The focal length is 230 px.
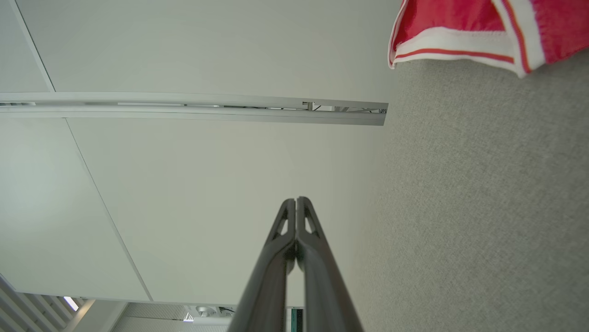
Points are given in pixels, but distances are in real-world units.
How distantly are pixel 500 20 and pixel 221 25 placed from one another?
0.633 metres

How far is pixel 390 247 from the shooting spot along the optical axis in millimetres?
320

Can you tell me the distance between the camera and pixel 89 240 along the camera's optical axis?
3.148ft

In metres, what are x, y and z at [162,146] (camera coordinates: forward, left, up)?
(0.744, 0.431, 0.122)

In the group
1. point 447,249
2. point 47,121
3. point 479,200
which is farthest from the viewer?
point 47,121

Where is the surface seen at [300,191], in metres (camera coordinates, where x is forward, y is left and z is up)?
(0.809, -0.023, -0.026)

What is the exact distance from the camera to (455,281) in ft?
0.624

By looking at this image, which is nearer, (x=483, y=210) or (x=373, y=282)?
(x=483, y=210)

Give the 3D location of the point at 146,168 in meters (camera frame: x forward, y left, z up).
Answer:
(0.787, 0.514, 0.053)

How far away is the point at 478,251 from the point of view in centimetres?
16.8

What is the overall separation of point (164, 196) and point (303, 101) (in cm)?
60.9

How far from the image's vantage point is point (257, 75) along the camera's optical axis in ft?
2.097

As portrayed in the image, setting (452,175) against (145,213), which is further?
(145,213)

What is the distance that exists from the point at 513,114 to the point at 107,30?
86.7 centimetres

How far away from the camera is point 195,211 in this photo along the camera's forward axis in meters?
0.871

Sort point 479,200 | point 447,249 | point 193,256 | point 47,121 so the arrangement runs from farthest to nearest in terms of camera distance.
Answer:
point 193,256, point 47,121, point 447,249, point 479,200

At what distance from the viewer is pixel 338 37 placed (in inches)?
23.07

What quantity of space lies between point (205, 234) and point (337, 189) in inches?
22.08

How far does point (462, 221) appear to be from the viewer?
0.612 feet

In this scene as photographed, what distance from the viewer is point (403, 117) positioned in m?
0.311

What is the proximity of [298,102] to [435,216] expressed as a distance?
0.541m

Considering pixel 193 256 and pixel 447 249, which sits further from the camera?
pixel 193 256

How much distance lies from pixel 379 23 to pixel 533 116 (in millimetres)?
570
